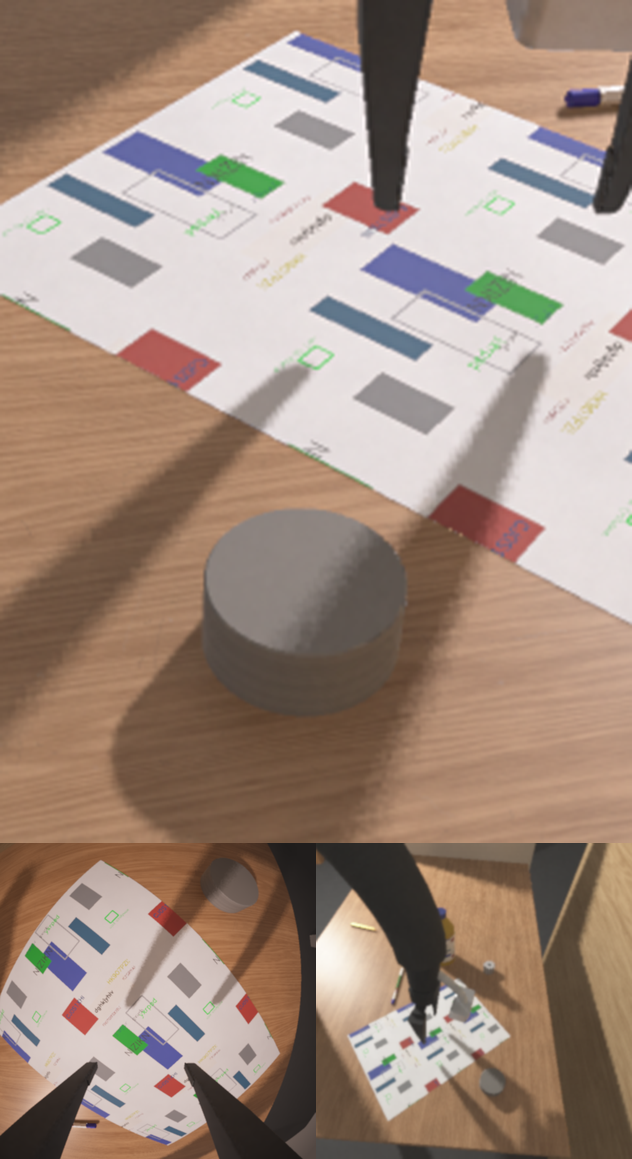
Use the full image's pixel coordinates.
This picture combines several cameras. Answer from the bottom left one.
end effector line-up move for the sheet of paper: 0.8 centimeters left and 3.8 centimeters up
remaining stroke from the fingertips to the sheet of paper: 2.8 centimeters
